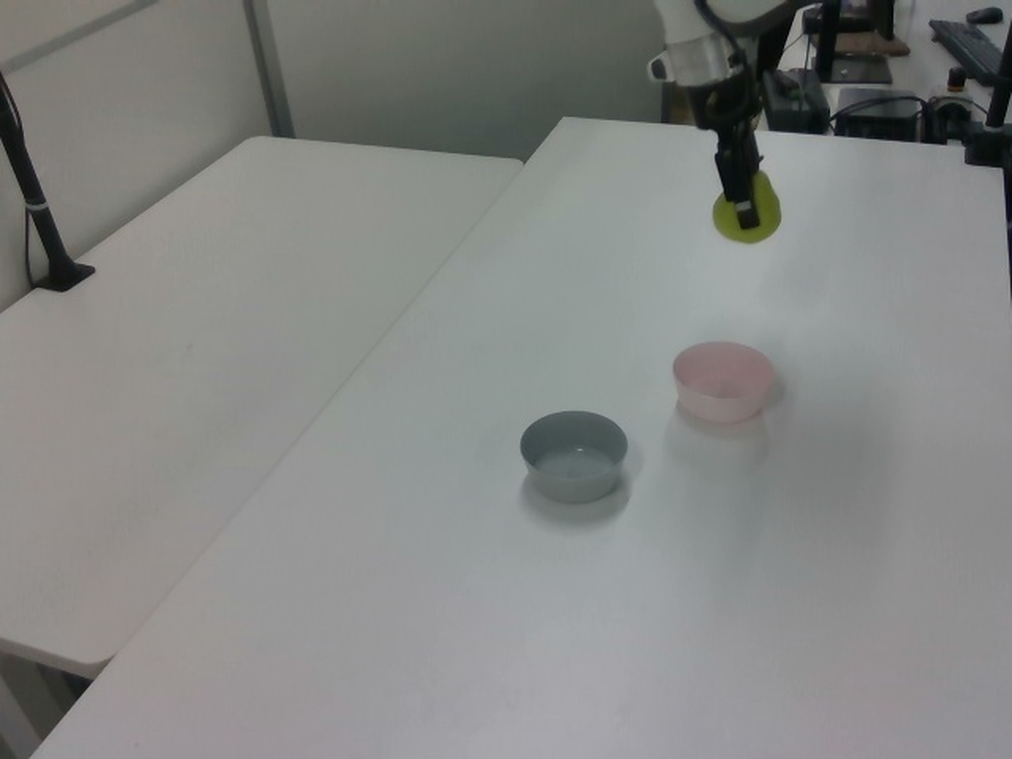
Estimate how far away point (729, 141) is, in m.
1.066
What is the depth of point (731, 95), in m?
1.041
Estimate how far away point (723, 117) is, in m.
1.053
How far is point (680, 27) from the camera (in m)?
1.015
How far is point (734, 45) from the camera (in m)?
1.014
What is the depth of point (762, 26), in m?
0.901
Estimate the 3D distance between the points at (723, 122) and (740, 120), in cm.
1.9
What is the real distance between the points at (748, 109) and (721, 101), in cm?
3.2
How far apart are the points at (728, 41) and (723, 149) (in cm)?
11.5
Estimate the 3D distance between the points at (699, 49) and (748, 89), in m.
0.074
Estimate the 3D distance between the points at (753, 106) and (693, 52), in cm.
9.3
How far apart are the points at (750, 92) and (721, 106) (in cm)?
3.5
